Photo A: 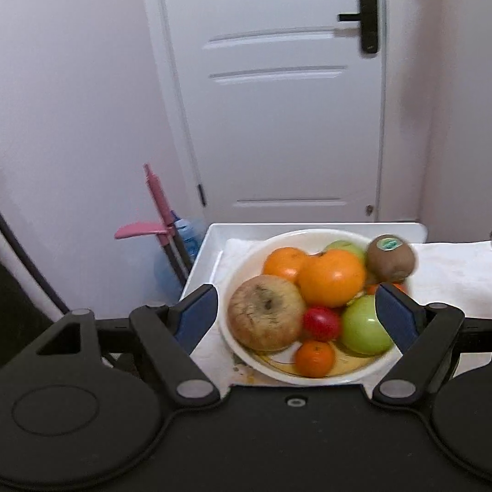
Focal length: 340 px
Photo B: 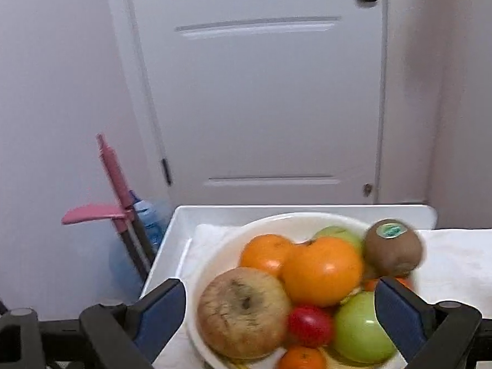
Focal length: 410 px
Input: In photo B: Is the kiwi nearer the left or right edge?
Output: right
